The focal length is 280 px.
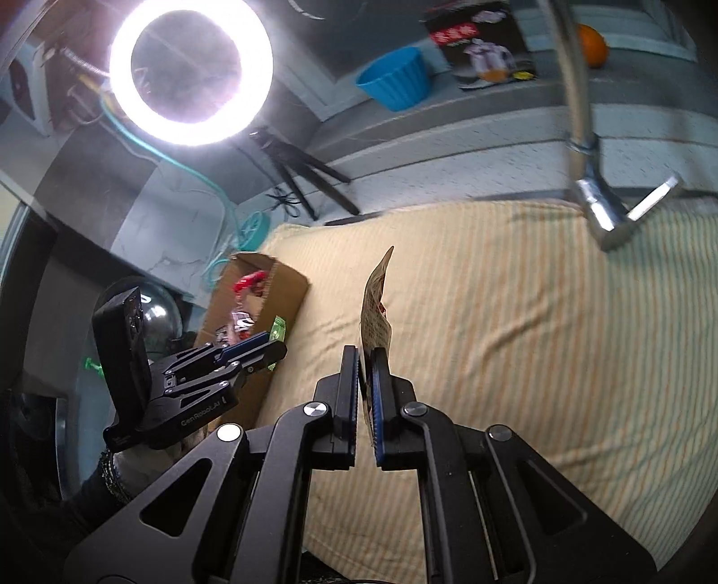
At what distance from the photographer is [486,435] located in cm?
6.3

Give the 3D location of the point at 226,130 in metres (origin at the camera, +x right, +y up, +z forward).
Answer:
(-0.188, 0.216, 0.314)

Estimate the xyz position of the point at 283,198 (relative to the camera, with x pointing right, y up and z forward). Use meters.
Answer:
(-0.135, 0.150, 0.459)

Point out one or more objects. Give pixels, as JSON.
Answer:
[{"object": "ring light", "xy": [191, 72]}]

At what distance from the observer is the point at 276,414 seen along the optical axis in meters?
0.312

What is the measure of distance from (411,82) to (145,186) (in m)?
0.653

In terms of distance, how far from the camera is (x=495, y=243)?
239mm

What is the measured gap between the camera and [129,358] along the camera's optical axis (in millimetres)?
126

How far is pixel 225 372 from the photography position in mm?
179

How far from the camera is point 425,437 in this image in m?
0.066

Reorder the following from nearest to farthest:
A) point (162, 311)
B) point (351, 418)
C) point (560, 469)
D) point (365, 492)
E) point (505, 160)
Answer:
point (351, 418), point (560, 469), point (365, 492), point (505, 160), point (162, 311)

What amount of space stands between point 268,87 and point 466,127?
0.864ft

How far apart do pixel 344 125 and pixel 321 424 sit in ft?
1.619

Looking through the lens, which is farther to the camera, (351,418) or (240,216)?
(240,216)

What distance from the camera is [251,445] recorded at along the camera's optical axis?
64 millimetres

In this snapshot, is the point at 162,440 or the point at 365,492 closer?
the point at 162,440

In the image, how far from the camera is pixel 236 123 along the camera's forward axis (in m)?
0.304

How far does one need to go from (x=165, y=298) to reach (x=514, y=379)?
87.6 centimetres
